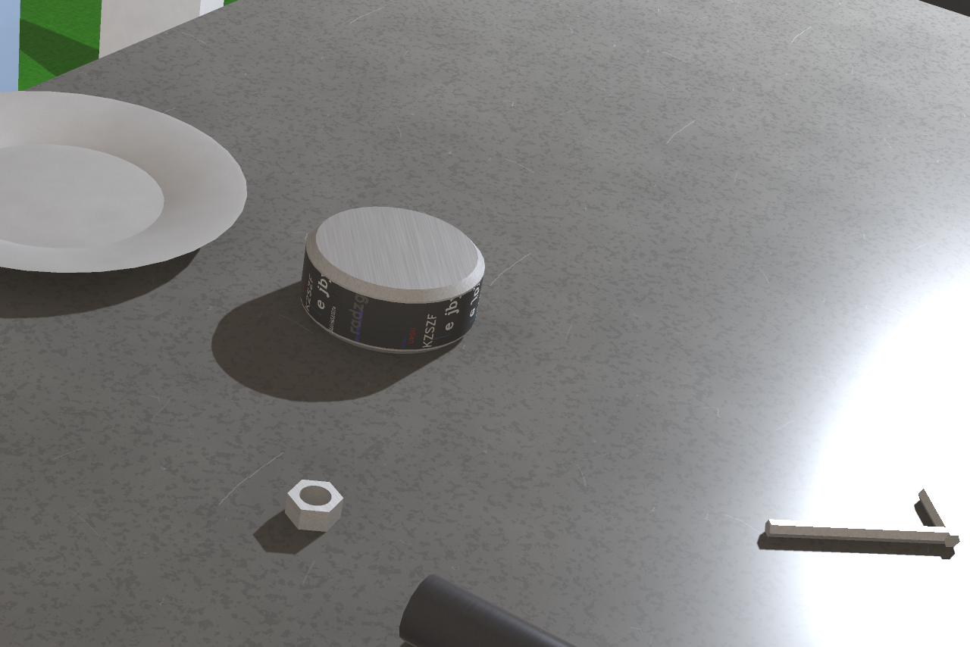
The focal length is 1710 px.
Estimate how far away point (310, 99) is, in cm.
100.9
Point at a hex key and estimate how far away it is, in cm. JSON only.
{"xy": [874, 531], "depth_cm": 72.6}
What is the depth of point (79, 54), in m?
3.216
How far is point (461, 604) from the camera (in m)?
0.611
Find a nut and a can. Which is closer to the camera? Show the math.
Nut: pixel (314, 505), depth ≈ 67.1 cm
Can: pixel (391, 279), depth ≈ 77.9 cm
Depths: 67.1 < 77.9
Closer: nut
